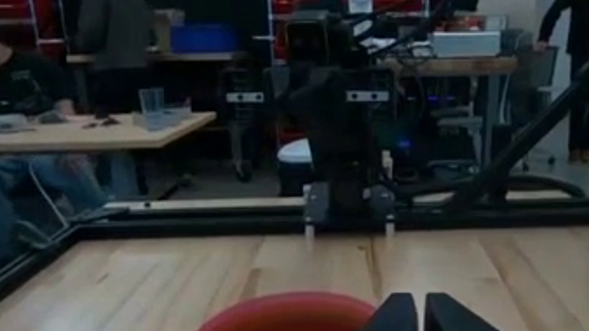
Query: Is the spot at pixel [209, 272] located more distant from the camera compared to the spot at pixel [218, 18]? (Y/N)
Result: N
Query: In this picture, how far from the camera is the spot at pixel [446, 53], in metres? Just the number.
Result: 2.57
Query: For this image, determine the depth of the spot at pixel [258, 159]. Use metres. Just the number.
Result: 4.78
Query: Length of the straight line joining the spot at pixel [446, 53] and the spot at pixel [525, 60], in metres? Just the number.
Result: 0.41
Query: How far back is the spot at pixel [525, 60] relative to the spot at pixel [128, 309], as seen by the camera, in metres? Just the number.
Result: 2.04
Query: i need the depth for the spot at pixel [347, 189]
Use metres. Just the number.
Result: 0.75
